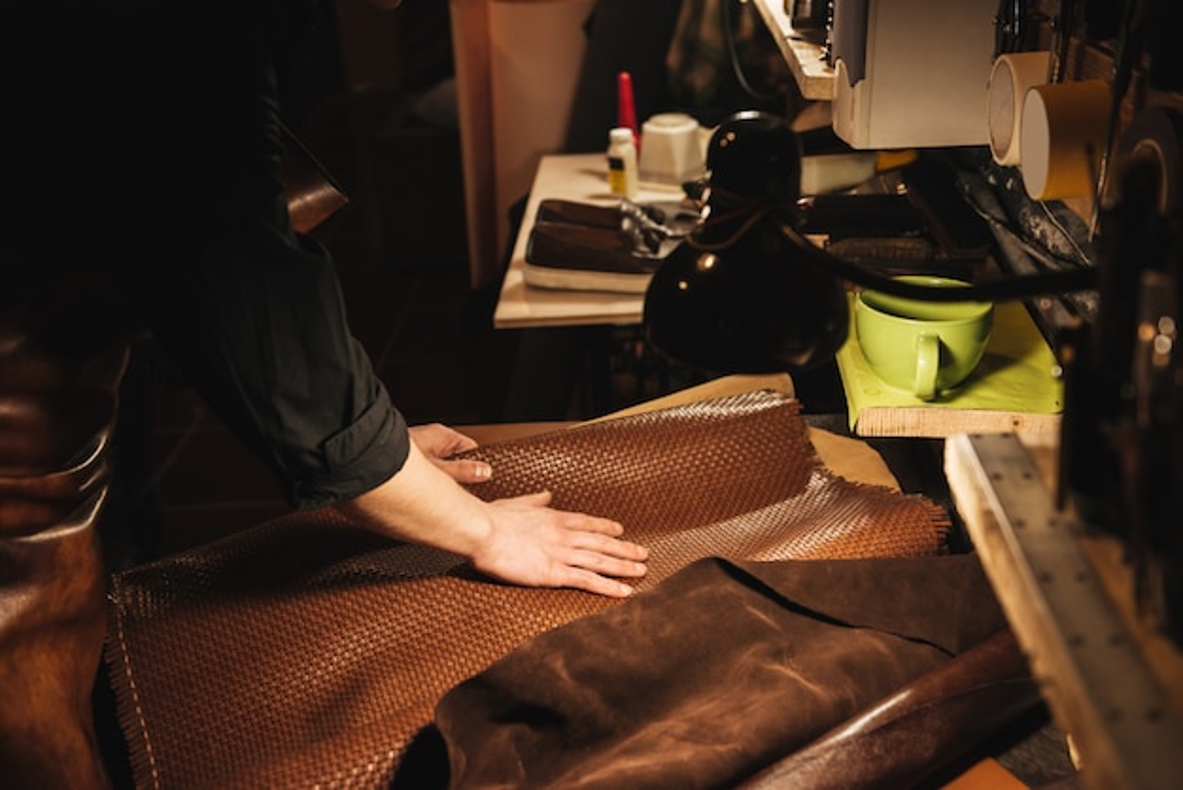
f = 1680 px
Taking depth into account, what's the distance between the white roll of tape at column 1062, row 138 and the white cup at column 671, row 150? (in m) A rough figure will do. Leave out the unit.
1.00
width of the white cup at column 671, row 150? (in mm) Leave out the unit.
85
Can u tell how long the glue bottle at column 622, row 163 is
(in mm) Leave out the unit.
95
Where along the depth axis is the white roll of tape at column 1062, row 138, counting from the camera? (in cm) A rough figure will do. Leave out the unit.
131
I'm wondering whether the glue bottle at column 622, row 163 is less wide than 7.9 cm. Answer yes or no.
yes
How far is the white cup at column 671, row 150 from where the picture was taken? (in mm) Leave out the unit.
2268
